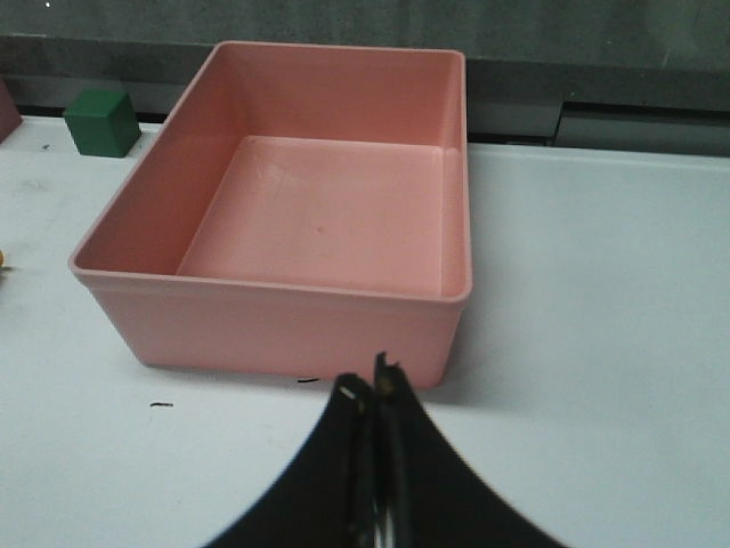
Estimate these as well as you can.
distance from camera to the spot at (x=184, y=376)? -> Around 399 mm
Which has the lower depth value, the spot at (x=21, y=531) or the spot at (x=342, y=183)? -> The spot at (x=21, y=531)
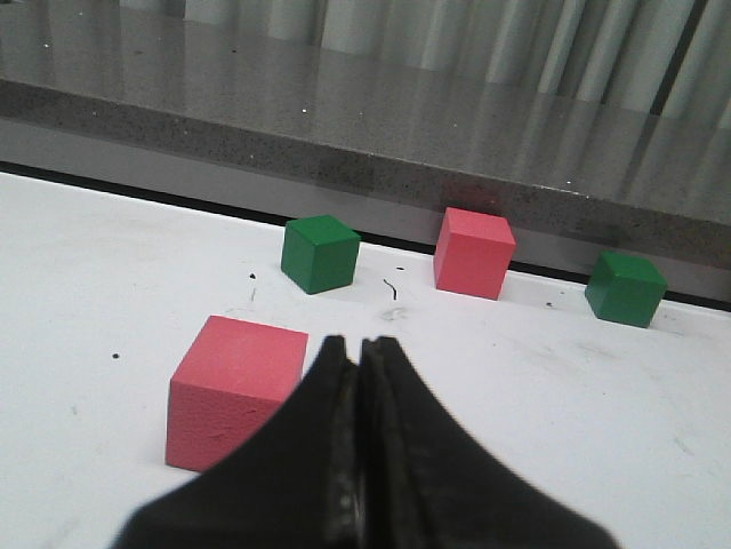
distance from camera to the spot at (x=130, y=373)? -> Around 360 mm
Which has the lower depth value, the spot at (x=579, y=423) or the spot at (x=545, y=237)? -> The spot at (x=579, y=423)
